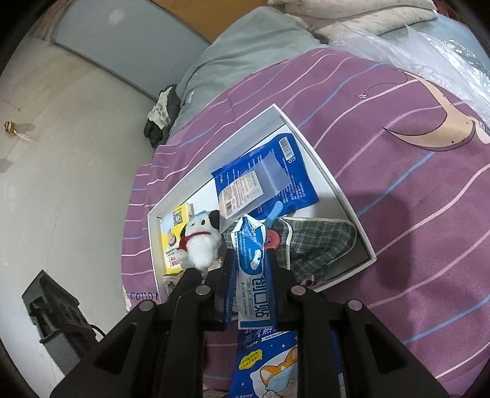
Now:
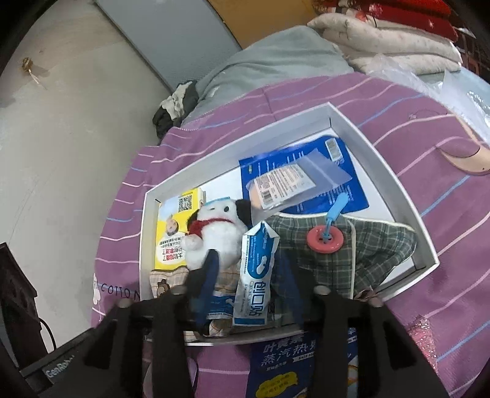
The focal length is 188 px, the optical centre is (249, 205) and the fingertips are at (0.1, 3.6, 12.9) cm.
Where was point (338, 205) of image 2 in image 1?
[274, 211]
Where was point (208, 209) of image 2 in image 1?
[190, 225]
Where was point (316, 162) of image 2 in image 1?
[268, 167]
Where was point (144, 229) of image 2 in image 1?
[152, 243]
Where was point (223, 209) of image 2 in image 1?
[200, 223]
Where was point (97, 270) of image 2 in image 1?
[124, 283]
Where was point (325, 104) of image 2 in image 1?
[271, 106]
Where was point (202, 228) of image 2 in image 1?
[186, 242]
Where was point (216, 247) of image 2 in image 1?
[197, 255]
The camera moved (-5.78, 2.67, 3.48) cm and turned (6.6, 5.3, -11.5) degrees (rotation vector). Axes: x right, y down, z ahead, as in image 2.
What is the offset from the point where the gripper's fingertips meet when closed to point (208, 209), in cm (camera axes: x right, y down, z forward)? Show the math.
Same point in image 1: (190, 225)
Lens distortion: small
Without the rotation = (190, 225) rotated by (-6.6, -5.3, 11.5) degrees = (164, 234)
Disparity in x = 164 - 208 = -44 px
Pixels from centre = 164 - 249 = -85 px
Depth = (focal length · move right - pixels from centre · move ahead) / disparity = (188 · (-5.78) - (-85) · 3.48) / (-44) = (-1086.64 - (-295.8)) / (-44) = -790.84 / (-44) = 18.0 cm
Right of the camera = (x - centre x) · depth / focal length = (208 - 249) · 18.0 / 188 = -3.9 cm
Down from the camera = (y - centre y) · depth / focal length = (209 - 205) · 18.0 / 188 = 0.4 cm
From the fingertips = (right, down, depth) - fingertips = (-3.9, 0.4, 18.0) - (0.1, 3.6, 12.9) = (-4.0, -3.2, 5.1) cm
Would the fingertips close on that exact spot? no
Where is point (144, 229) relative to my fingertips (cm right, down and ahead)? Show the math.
Same point in image 1: (152, 243)
Lens distortion: too large to triangulate
Depth by eye ≈ 20.8 cm
Right of the camera ≈ -13.2 cm
Down from the camera ≈ 3.0 cm
From the fingertips = (right, down, depth) - fingertips = (-13.2, 3.0, 20.8) - (0.1, 3.6, 12.9) = (-13.3, -0.6, 7.9) cm
Would the fingertips close on that exact spot? no
